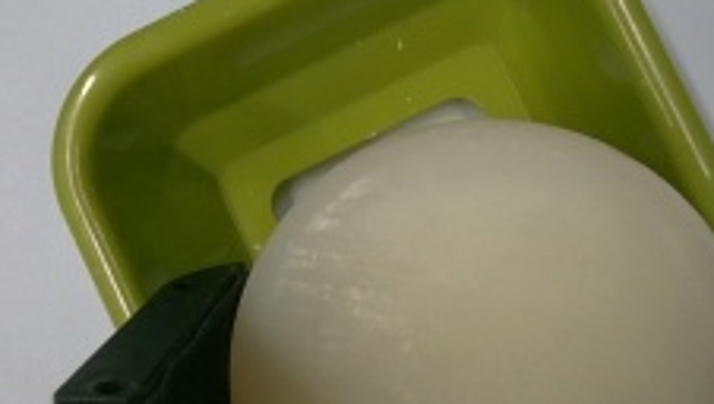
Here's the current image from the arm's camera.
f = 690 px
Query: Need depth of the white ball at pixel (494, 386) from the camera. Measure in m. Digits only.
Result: 0.071
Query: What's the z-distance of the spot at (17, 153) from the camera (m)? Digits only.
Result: 0.146
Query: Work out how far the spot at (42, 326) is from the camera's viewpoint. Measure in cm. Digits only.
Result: 14.1
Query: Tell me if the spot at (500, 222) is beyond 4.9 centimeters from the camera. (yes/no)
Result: Yes
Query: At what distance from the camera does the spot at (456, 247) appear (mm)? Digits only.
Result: 74
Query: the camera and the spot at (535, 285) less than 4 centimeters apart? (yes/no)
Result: No
